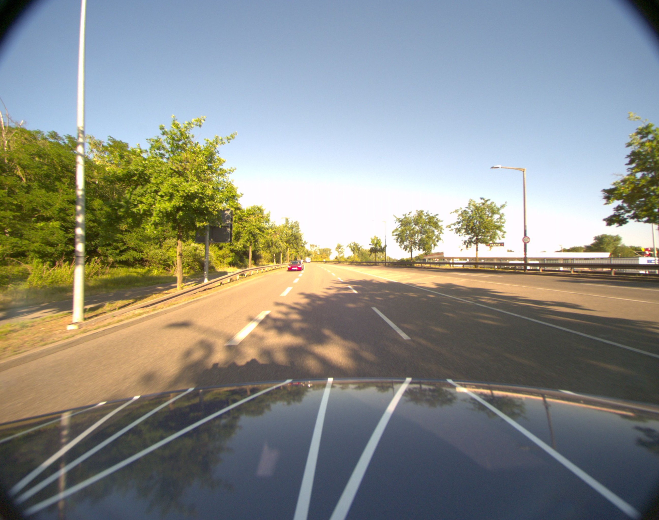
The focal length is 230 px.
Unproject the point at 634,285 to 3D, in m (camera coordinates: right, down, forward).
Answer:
(14.47, 1.08, 11.01)

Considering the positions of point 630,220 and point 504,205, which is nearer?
point 630,220

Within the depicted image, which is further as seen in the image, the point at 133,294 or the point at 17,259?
the point at 17,259

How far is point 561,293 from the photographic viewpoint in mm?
9484

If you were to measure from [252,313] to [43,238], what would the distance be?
13.6 metres

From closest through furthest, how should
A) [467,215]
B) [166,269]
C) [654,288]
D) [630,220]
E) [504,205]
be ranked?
[654,288] → [630,220] → [166,269] → [504,205] → [467,215]

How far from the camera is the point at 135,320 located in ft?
20.6

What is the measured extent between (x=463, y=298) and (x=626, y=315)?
3.88 metres

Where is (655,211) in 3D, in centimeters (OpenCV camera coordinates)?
(1646, -259, 1172)

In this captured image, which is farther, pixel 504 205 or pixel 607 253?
pixel 607 253

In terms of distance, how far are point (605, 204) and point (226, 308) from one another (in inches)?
774

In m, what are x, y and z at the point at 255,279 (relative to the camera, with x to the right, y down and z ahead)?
(-6.03, 1.38, 18.46)

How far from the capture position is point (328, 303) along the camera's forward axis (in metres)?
8.83

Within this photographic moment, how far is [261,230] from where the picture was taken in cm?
2216

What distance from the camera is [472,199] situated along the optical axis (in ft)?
82.2

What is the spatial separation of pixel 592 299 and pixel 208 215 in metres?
15.0

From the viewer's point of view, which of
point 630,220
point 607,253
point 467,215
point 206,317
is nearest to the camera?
point 206,317

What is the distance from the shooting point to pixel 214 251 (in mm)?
28808

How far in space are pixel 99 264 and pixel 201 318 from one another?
15.6 metres

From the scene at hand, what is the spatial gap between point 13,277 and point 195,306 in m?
10.5

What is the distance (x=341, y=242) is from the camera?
72072 mm

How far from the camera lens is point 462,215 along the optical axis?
78.3ft

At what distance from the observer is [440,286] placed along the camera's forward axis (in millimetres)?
12474
